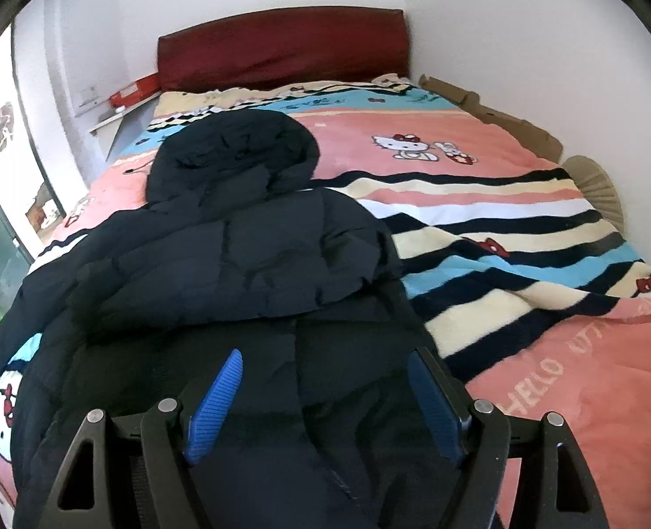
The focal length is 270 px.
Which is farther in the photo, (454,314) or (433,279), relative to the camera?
(433,279)

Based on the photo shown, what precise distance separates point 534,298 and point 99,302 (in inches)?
19.54

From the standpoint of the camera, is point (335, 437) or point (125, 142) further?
point (125, 142)

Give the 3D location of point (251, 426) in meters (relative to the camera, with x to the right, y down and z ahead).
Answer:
(-0.050, 0.108, 0.153)

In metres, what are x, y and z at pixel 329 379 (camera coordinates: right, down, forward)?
(0.003, 0.086, 0.191)

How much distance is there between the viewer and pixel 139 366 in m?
0.197

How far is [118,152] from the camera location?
3.664ft

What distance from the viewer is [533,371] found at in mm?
193

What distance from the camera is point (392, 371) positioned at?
194 mm

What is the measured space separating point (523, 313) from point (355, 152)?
52.6 centimetres

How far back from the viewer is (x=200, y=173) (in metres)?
0.476

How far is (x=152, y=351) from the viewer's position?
21.3 cm

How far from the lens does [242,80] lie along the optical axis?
122.9 cm

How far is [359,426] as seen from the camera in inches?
6.16

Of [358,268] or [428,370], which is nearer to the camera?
[428,370]

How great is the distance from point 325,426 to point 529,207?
21.26 inches

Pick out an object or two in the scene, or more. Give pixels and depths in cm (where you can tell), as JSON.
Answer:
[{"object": "dark red headboard", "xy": [284, 45]}, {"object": "pink cartoon-cat blanket", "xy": [452, 146], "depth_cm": 66.3}, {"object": "dark navy hooded puffer jacket", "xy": [231, 251], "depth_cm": 27.7}, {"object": "red box", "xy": [134, 93], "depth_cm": 99.3}]

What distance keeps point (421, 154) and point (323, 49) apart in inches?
44.30
